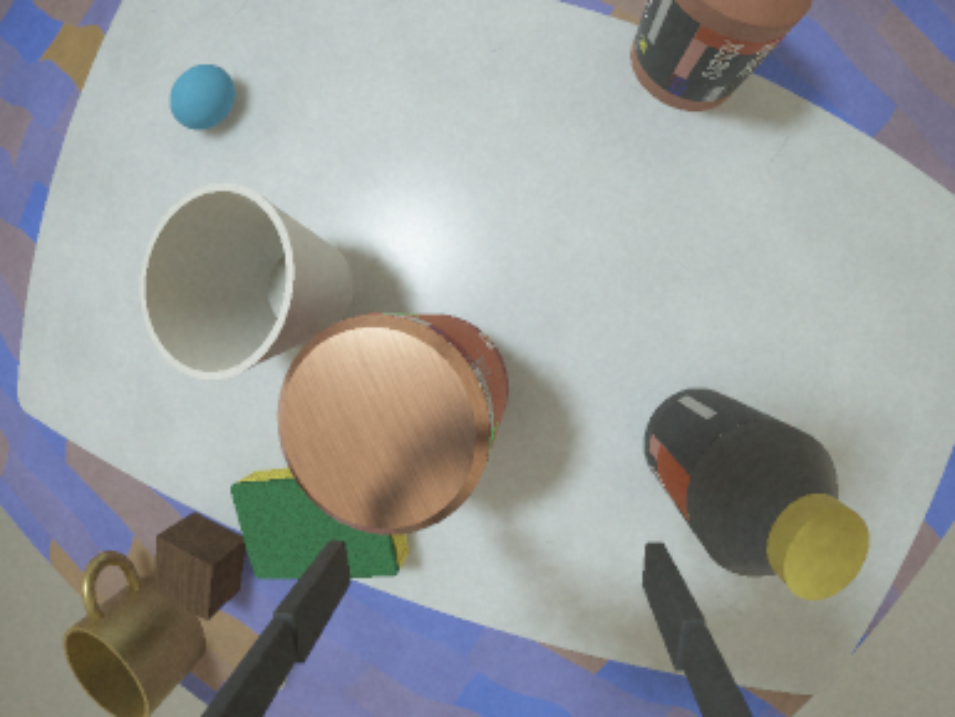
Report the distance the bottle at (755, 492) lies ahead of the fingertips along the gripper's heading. Approximately 9 mm
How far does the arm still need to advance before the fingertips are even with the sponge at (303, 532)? Approximately 100 mm
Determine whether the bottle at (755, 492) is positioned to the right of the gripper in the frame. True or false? True
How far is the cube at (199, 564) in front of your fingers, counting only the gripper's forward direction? Approximately 90 mm
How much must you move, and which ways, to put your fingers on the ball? Left: 165 mm, up: 197 mm and forward: 101 mm
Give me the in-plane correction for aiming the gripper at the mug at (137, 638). Left: 235 mm and down: 116 mm
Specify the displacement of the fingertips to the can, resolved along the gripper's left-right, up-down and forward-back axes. Left: 32 mm, up: 41 mm and forward: 19 mm
